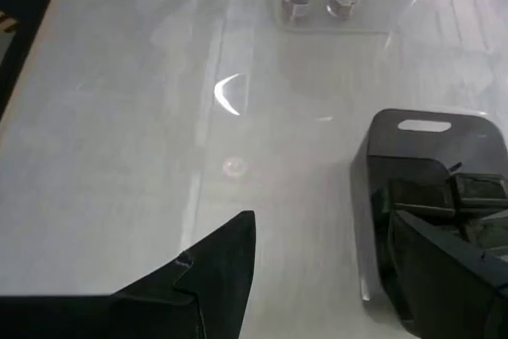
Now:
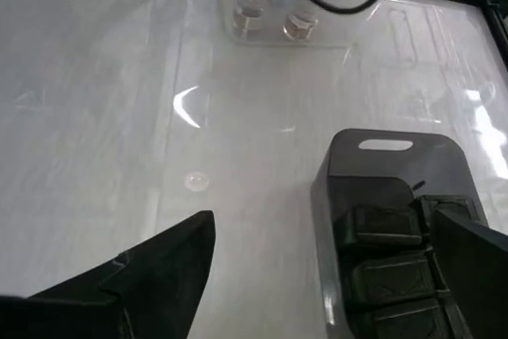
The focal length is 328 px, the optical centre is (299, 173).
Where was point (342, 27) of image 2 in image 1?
[385, 11]
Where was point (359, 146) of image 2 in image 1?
[398, 126]
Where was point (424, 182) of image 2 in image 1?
[460, 164]
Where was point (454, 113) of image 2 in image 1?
[498, 101]
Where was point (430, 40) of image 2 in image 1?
[476, 28]
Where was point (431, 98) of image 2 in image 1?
[475, 87]
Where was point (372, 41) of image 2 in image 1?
[416, 29]
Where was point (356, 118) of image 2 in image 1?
[396, 103]
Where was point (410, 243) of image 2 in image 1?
[443, 215]
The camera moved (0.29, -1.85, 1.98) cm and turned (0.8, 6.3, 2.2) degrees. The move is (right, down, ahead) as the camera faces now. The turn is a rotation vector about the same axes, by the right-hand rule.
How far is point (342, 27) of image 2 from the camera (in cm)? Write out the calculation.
In image 1: (385, 11)
Lens distortion: small
Without the rotation = (385, 11) rotated by (-0.8, -6.3, -2.2) degrees = (341, 18)
Shift in y = 18 − 27 = -9 px, too small to triangulate
Estimated depth ≈ 46.5 cm
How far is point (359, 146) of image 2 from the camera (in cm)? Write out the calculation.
In image 1: (398, 126)
Lens distortion: small
Without the rotation = (398, 126) rotated by (-0.8, -6.3, -2.2) degrees = (358, 129)
Shift in y = 129 − 146 = -17 px
Pixels from centre = 129 − 173 = -44 px
Depth = (focal length × move down − pixels from centre × move ahead) / shift = (328 × (-1.85) − (-44) × 1.98) / (-17) = (-606.8 − (-87.12)) / (-17) = -519.68 / (-17) = 30.6 cm
